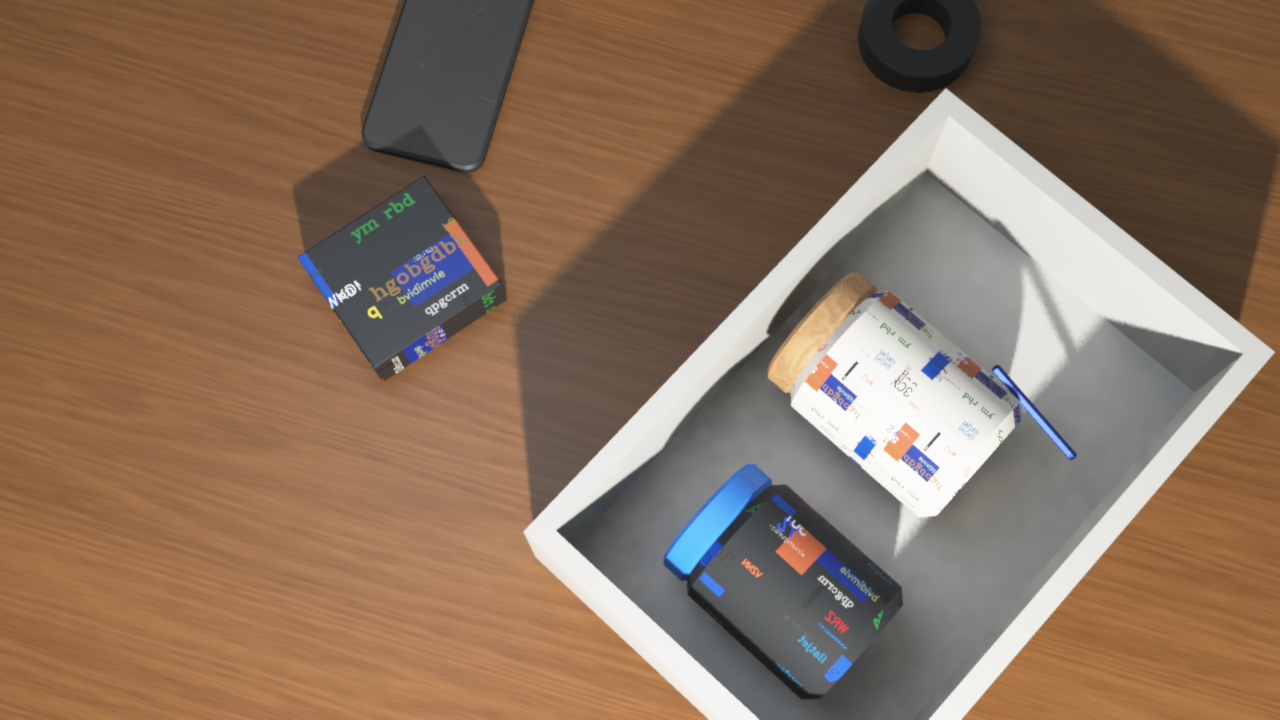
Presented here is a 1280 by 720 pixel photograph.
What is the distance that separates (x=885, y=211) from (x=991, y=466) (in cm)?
14.4

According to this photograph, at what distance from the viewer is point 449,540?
0.811m

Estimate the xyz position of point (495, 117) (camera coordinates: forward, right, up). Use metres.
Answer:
(0.867, -0.078, 0.130)

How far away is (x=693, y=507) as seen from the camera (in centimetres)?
81.1

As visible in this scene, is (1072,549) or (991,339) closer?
(1072,549)

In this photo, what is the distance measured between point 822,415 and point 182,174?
37.0cm

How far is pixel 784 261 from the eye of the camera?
770 mm

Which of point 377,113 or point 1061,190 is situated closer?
point 1061,190

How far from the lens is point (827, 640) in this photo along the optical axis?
724mm

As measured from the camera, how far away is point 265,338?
0.842m

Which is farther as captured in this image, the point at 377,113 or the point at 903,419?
the point at 377,113

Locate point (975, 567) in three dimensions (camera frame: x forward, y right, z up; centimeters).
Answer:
(80.1, 16.7, -10.3)

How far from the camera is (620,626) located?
74.4cm

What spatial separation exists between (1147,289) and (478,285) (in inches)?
12.96

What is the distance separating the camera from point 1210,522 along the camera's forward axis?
0.808 m

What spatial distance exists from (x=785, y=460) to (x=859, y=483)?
0.128ft

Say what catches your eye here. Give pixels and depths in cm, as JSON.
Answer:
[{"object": "box", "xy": [403, 278], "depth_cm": 82.0}]

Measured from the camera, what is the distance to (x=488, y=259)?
2.795 ft
